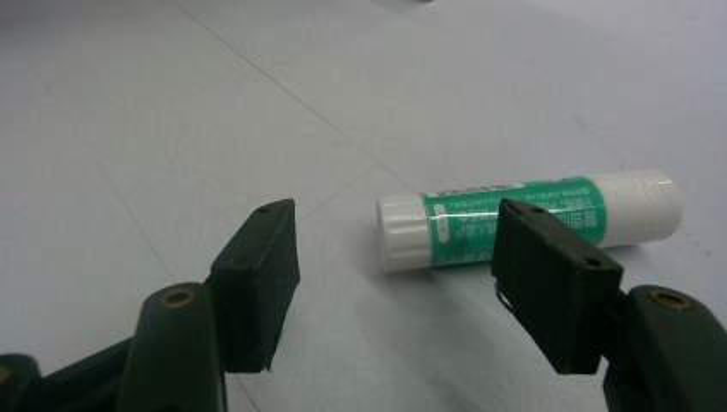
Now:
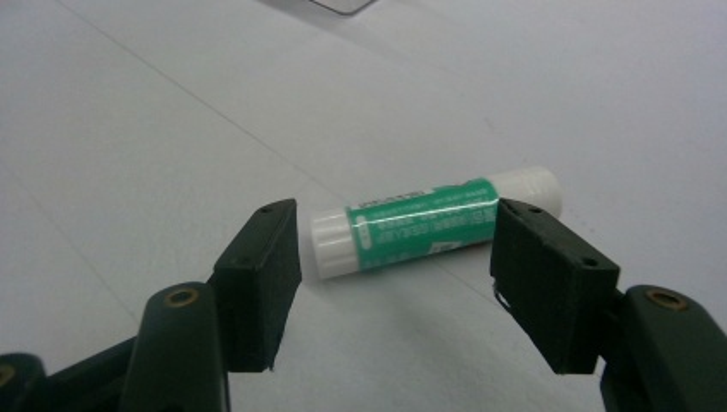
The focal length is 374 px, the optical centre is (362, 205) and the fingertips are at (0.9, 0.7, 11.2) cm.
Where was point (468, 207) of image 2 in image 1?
[566, 208]
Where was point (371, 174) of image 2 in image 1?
[444, 164]
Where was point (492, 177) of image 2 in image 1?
[595, 177]
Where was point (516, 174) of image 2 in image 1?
[626, 176]
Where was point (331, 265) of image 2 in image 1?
[401, 256]
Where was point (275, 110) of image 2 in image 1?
[341, 90]
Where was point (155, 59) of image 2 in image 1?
[223, 31]
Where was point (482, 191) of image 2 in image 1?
[583, 191]
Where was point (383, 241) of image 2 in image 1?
[463, 235]
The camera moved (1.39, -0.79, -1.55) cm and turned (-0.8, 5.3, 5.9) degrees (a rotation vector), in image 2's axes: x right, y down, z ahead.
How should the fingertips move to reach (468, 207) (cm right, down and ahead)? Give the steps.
Same point in image 1: (566, 208)
Lens distortion: small
Corrected for the turn = (566, 208) rotated by (0.8, -5.3, -5.9) degrees = (522, 184)
Disparity in x = 522 − 468 = 54 px
Pixels from centre = 522 − 362 = 160 px
Depth = (focal length × move right − pixels from centre × move ahead) / disparity = (374 × 1.39 − 160 × (-1.55)) / 54 = (519.86 − (-248)) / 54 = 767.86 / 54 = 14.2 cm
Right of the camera = (x − centre x) × depth / focal length = (468 − 362) × 14.2 / 374 = 4.0 cm
Down from the camera = (y − centre y) × depth / focal length = (207 − 205) × 14.2 / 374 = 0.1 cm
Offset = (right, down, depth) − fingertips = (4.0, 0.1, 14.2) − (0.9, 0.7, 11.2) = (3.1, -0.6, 3.0) cm
Between the fingers? no
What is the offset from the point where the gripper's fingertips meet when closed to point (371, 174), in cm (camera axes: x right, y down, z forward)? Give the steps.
Same point in image 1: (444, 164)
Lens distortion: small
Corrected for the turn = (444, 164) rotated by (0.8, -5.3, -5.9) degrees = (404, 153)
Disparity in x = 404 − 371 = 33 px
Pixels from centre = 404 − 362 = 42 px
Depth = (focal length × move right − pixels from centre × move ahead) / disparity = (374 × 1.39 − 42 × (-1.55)) / 33 = (519.86 − (-65.1)) / 33 = 584.96 / 33 = 17.7 cm
Right of the camera = (x − centre x) × depth / focal length = (371 − 362) × 17.7 / 374 = 0.4 cm
Down from the camera = (y − centre y) × depth / focal length = (174 − 205) × 17.7 / 374 = -1.5 cm
Offset = (right, down, depth) − fingertips = (0.4, -1.5, 17.7) − (0.9, 0.7, 11.2) = (-0.5, -2.2, 6.5) cm
Between the fingers? no
